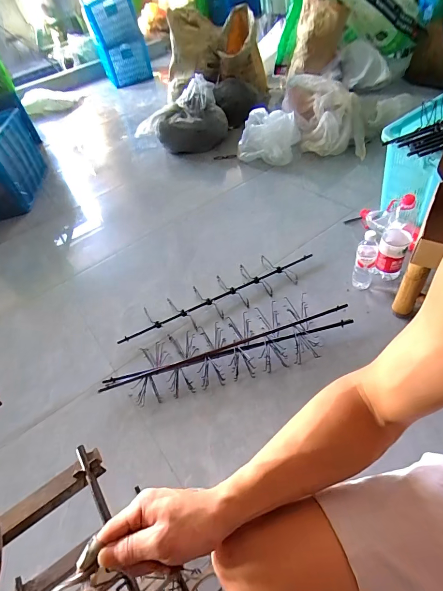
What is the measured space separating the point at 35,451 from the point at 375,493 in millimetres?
794

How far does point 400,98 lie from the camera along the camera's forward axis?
1.85 metres

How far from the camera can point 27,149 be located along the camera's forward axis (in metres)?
1.76

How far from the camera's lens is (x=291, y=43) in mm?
2311

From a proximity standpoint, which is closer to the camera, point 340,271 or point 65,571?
point 65,571

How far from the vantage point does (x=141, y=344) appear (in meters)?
1.01

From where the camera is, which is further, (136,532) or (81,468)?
(81,468)

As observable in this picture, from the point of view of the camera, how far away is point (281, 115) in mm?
1679

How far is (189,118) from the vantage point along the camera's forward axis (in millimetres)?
1684

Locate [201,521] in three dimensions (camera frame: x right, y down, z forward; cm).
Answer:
(-1.8, 20.6, 30.0)

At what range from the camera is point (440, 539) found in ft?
1.02

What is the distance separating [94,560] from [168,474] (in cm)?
51.2

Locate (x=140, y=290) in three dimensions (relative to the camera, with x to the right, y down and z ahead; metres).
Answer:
(-0.279, -0.018, 1.142)

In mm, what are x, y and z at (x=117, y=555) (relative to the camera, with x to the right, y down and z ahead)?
(-91, 228, 288)

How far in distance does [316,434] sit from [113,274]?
3.258 ft

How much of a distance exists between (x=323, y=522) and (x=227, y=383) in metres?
0.57

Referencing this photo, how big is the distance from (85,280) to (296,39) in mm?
2277

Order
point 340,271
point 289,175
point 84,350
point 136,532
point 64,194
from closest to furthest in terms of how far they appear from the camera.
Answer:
1. point 136,532
2. point 84,350
3. point 340,271
4. point 289,175
5. point 64,194

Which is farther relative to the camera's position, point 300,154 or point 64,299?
point 300,154

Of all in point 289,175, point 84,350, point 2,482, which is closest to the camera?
point 2,482

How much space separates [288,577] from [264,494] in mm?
67

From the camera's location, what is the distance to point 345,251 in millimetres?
1161

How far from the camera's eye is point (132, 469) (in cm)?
75.7
